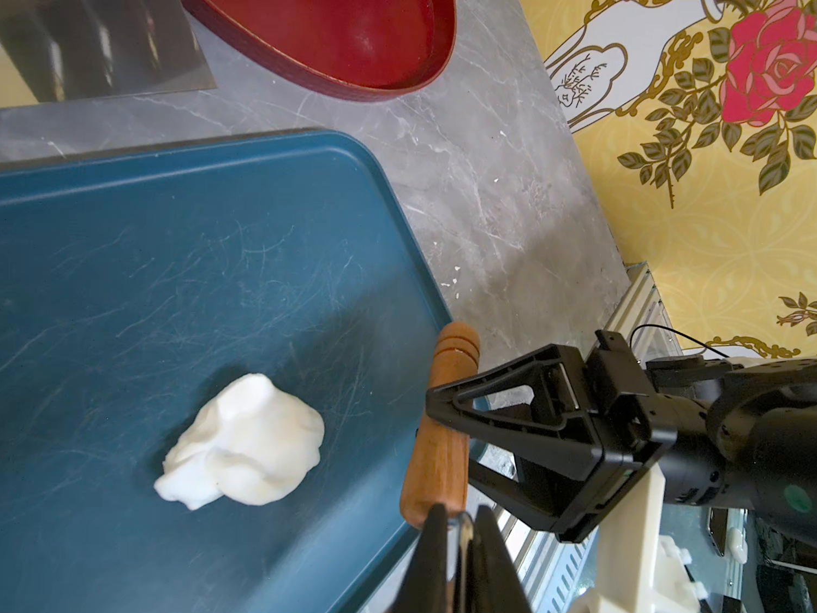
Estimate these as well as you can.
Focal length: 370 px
Query: If I slice the image with a vertical cut through the gripper, which piece, left or right, would not contain the dough?
Result: Right.
Query: Would nudging the dough a little to the left in the camera's view make the gap between the dough and the gripper smaller or larger?
Result: Larger.
